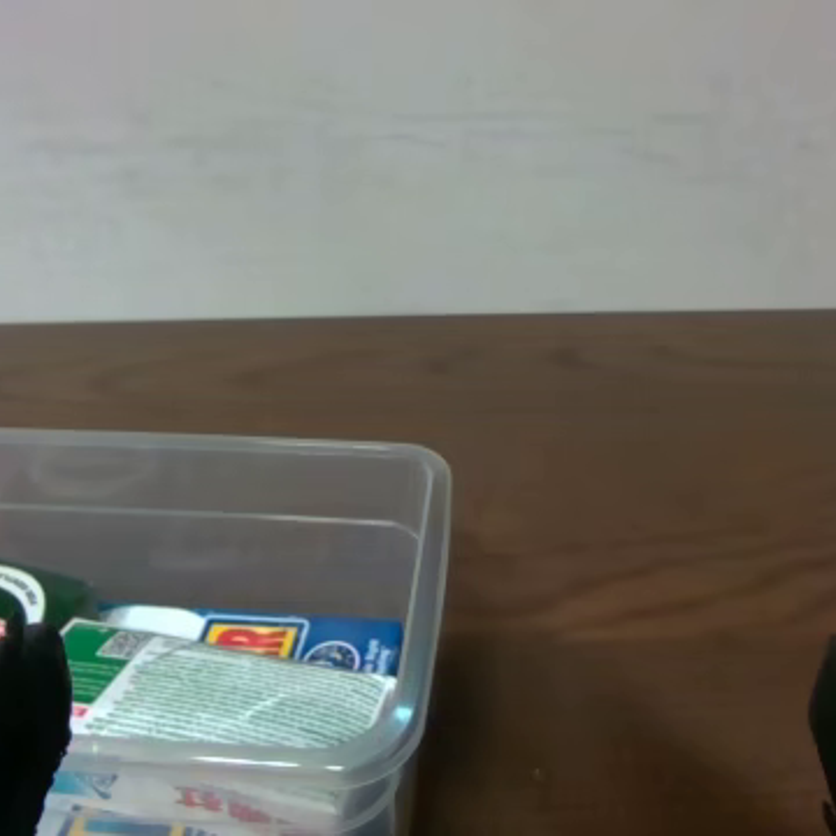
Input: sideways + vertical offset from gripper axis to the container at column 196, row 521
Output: left 10.0 cm, down 9.5 cm
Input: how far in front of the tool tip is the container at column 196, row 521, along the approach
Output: 18.8 cm
